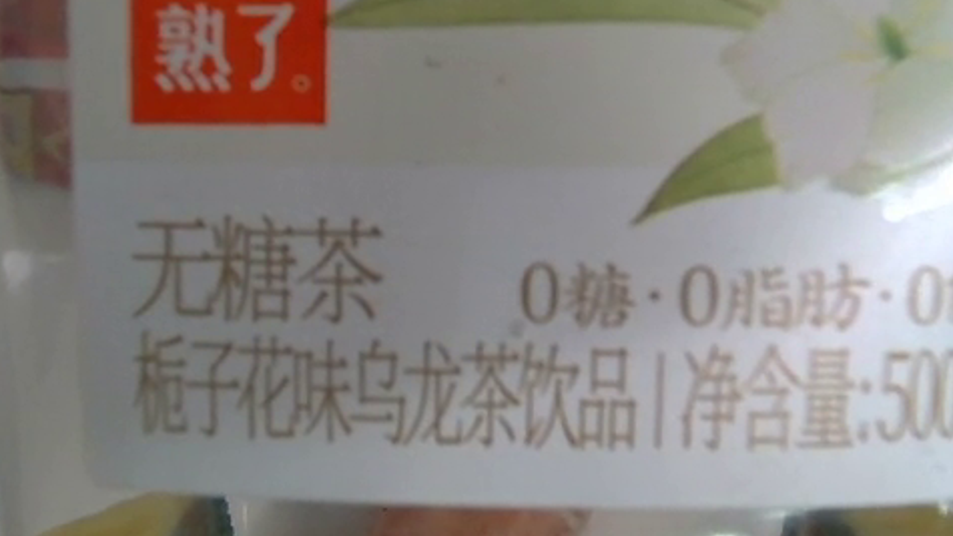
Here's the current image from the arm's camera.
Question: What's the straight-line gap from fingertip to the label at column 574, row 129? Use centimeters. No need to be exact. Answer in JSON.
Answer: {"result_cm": 6}

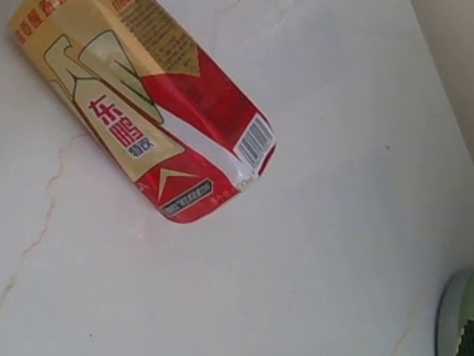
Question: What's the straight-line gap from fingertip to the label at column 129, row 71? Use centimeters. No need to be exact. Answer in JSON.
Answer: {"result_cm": 18}

